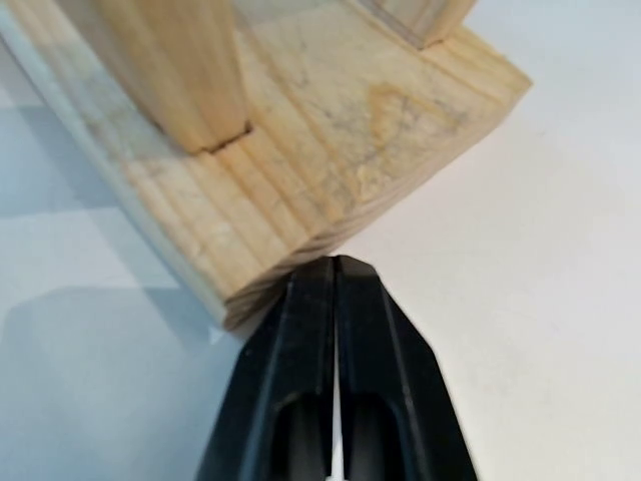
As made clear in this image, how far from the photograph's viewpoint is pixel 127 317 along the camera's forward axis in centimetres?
8.2

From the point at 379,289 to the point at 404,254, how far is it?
35mm

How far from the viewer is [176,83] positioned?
61 mm

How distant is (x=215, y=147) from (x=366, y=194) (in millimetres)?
42

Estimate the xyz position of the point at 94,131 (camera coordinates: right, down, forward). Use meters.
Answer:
(-0.058, -0.031, 0.076)

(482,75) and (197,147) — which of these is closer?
(197,147)

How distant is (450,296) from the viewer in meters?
0.101

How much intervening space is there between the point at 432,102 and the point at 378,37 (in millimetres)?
32

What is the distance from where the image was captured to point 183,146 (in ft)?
0.250

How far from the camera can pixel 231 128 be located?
3.05 inches

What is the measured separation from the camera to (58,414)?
0.074 m

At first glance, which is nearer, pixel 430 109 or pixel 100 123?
pixel 100 123

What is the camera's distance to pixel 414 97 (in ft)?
0.344

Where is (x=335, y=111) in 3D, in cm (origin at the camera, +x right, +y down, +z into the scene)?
(0.3, -4.4, 9.2)

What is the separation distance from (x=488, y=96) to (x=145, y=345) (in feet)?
0.465

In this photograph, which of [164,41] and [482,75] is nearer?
[164,41]

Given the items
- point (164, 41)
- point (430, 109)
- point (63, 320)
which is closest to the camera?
point (164, 41)

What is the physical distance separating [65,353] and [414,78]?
0.444ft

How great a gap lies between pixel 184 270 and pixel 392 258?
6.1cm

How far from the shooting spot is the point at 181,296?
8.5 centimetres

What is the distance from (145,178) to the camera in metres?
0.075

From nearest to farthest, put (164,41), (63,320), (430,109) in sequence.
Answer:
(164,41) < (63,320) < (430,109)

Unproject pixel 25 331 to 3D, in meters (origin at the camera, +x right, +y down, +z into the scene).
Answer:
(-0.078, 0.020, 0.078)
